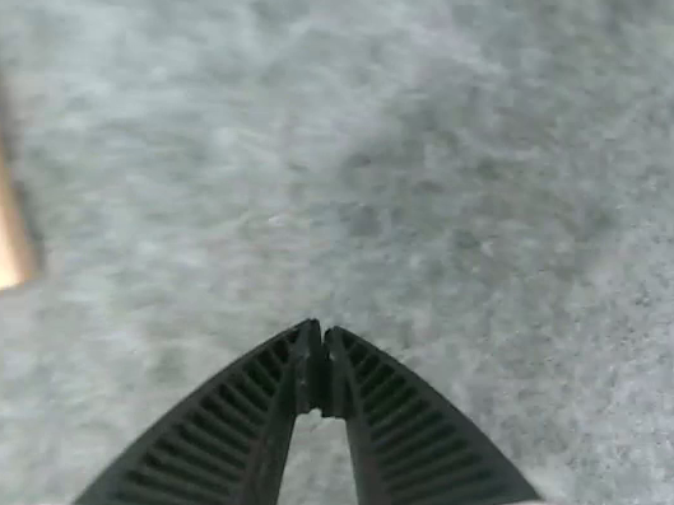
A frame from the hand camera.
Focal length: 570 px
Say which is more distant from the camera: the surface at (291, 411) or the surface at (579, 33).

The surface at (579, 33)

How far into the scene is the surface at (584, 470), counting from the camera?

6.6 inches

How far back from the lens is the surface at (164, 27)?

5.6 inches

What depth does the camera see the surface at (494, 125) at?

5.8 inches

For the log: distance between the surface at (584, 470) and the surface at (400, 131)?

4.4 inches

